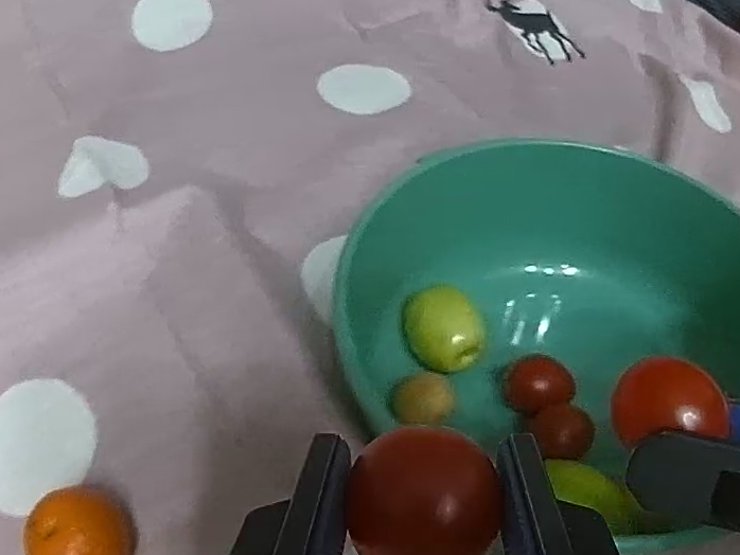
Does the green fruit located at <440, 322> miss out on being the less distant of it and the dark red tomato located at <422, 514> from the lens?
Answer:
Yes.
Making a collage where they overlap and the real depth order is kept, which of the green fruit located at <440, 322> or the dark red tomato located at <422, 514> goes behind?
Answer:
The green fruit.
